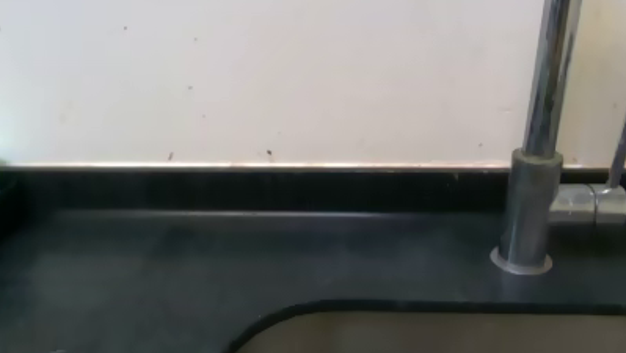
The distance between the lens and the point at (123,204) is 0.540 m.
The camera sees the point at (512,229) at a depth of 0.408 m.
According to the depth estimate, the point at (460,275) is 0.408 m from the camera.
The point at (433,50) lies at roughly 0.472 m from the camera.
